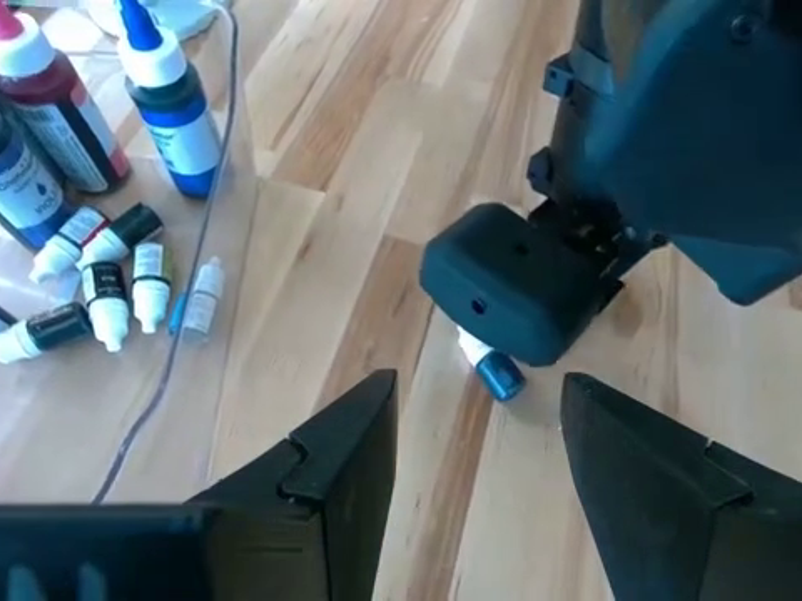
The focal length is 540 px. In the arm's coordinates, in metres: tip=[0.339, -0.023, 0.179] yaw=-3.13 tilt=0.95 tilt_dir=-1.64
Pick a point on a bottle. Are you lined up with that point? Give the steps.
Bottle: at (37, 77)
Where the gripper would land if lowered straight down: (424, 552)
Offset right in the image ≈ -0.198 m
Offset up in the image ≈ 0.188 m
Image right, in the arm's axes = (cos(yaw), sin(yaw)) = (cos(-3.13), sin(-3.13)) = (-1.000, -0.012)
Image up, in the arm's axes = (-sin(yaw), cos(yaw)) = (0.012, -1.000)
Move = offset right × image right + offset up × image up = -0.198 × (-1.000, -0.012) + 0.188 × (0.012, -1.000) = (0.200, -0.186) m
Goal = tip + move = (0.339, -0.023) + (0.200, -0.186) = (0.539, -0.209) m
Length of the move = √(0.200² + (-0.186)²) = 0.273 m
Lined up (within 0.02 m)? 0.273 ≥ 0.02, so no
